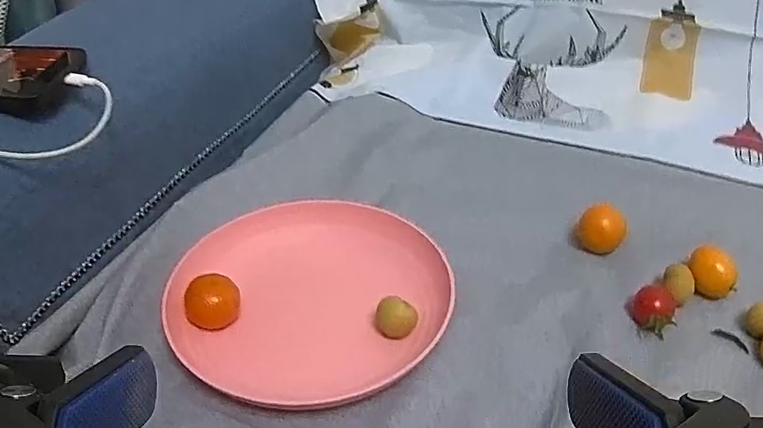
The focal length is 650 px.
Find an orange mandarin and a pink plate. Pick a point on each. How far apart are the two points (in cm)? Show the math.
Orange mandarin: at (212, 300), depth ≈ 42.8 cm
Pink plate: at (284, 386), depth ≈ 39.5 cm
Difference across the image ≈ 7.2 cm
Depth difference = 42.8 − 39.5 = 3.3 cm
Straight-line distance = √(difference across the image² + depth difference²) = √(7.2² + 3.3²) = 7.9 cm
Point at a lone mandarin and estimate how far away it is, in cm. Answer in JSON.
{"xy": [600, 226], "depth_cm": 48.2}
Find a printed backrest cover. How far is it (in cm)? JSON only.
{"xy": [672, 41], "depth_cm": 66.9}
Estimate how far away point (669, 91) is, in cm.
66.1
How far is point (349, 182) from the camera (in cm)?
58.1
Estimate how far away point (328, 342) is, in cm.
42.7
